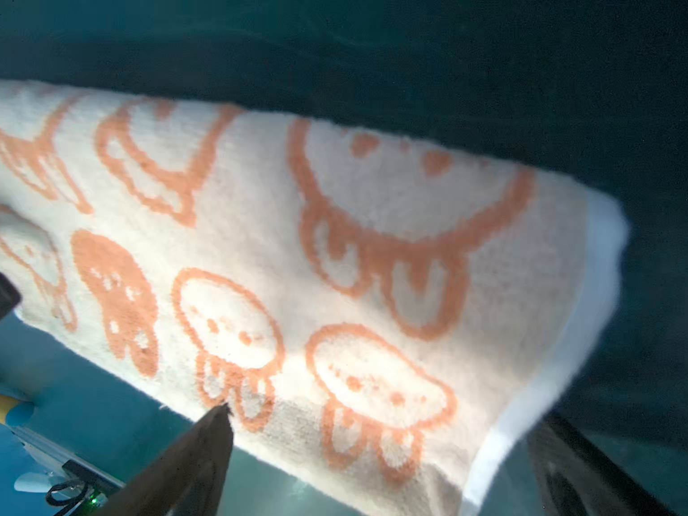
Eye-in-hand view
offset from gripper axis to the orange-cream bunny towel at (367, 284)	0 centimeters to the right and 4 centimeters up
fingertip plane to the orange-cream bunny towel	1 centimeter
